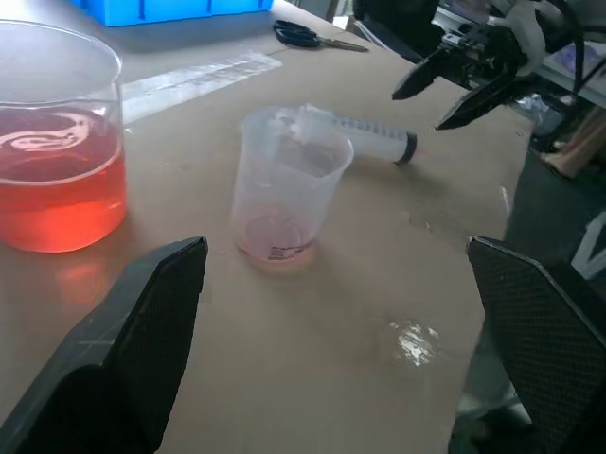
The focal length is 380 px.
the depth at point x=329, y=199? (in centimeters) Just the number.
24.0
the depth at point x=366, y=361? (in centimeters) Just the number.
22.1
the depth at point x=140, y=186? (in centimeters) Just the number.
27.2
